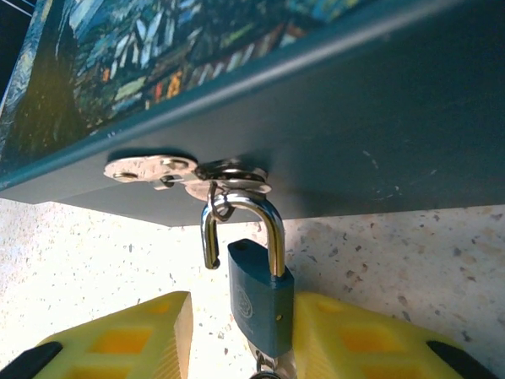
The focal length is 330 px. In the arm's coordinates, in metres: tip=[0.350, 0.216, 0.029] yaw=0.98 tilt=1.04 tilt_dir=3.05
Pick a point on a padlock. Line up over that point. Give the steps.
Padlock: at (260, 296)
Going straight down, the gripper lands at: (240, 307)
Offset right in the image ≈ 0.010 m
Offset up in the image ≈ 0.002 m
Image right, in the arm's axes = (cos(yaw), sin(yaw)) = (cos(0.98), sin(0.98)) = (0.557, 0.830)
Image up, in the arm's axes = (-sin(yaw), cos(yaw)) = (-0.830, 0.557)
Move = offset right × image right + offset up × image up = 0.010 × (0.557, 0.830) + 0.002 × (-0.830, 0.557) = (0.004, 0.009) m
Target = tip + move = (0.350, 0.216) + (0.004, 0.009) = (0.354, 0.225) m
Distance to move = √(0.004² + 0.009²) = 0.010 m
Lined up before moving (within 0.02 m)? 0.010 < 0.02, so yes
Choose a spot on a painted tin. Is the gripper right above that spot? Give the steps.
Painted tin: at (370, 122)
Going straight down, the gripper lands at: (240, 307)
Offset right in the image ≈ 0.052 m
Offset up in the image ≈ 0.019 m
Image right, in the arm's axes = (cos(yaw), sin(yaw)) = (cos(0.98), sin(0.98)) = (0.557, 0.830)
Image up, in the arm's axes = (-sin(yaw), cos(yaw)) = (-0.830, 0.557)
Move = offset right × image right + offset up × image up = 0.052 × (0.557, 0.830) + 0.019 × (-0.830, 0.557) = (0.013, 0.054) m
Target = tip + move = (0.350, 0.216) + (0.013, 0.054) = (0.363, 0.270) m
Distance to move = √(0.013² + 0.054²) = 0.056 m
Lined up (within 0.02 m)? 0.056 ≥ 0.02, so no
